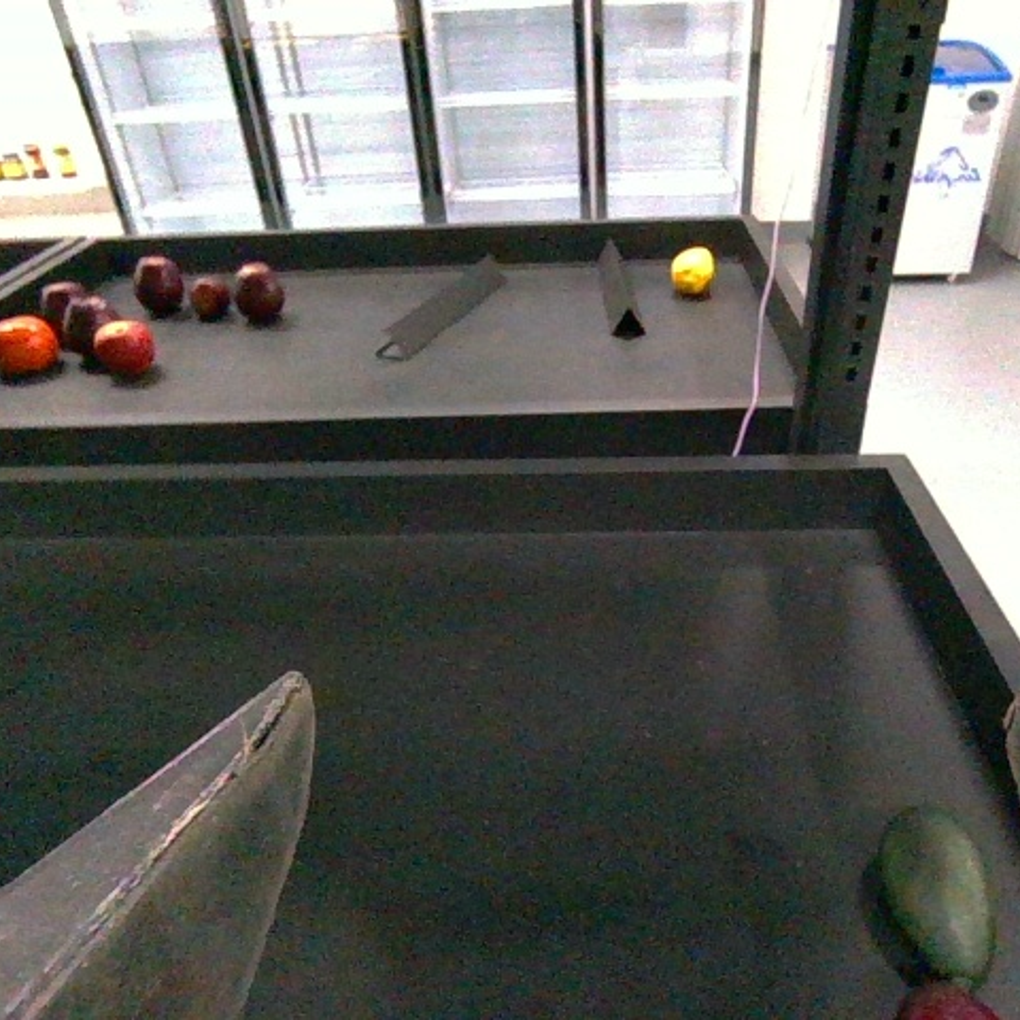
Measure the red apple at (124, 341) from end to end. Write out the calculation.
Real size ≈ 7.2 cm
Edge pixels: (124, 321), (124, 375)
Size in the image = 375 - 321 = 54 px
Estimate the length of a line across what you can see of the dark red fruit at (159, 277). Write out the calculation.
Real size ≈ 9.3 cm
Edge pixels: (159, 256), (159, 315)
Size in the image = 315 - 256 = 59 px
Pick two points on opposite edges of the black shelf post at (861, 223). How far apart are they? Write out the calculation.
Real size ≈ 7.1 cm
Edge pixels: (815, 216), (899, 230)
Size in the image = √((899 - 815)² + (230 - 216)²) = 85 px
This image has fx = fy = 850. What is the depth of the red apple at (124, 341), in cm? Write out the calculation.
Distance = focal length · real size / size in the image = 850 · 7.2 / 54 = 113.3 cm
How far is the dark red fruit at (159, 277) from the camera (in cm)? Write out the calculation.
Distance = focal length · real size / size in the image = 850 · 9.3 / 59 = 134.0 cm
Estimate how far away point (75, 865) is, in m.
0.068
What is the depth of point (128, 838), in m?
0.071
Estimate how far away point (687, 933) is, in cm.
48.4
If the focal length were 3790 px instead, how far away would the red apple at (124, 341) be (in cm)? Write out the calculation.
Distance = focal length · real size / size in the image = 3790 · 7.2 / 54 = 505.3 cm
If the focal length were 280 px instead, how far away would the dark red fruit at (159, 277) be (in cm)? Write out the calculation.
Distance = focal length · real size / size in the image = 280 · 9.3 / 59 = 44.1 cm
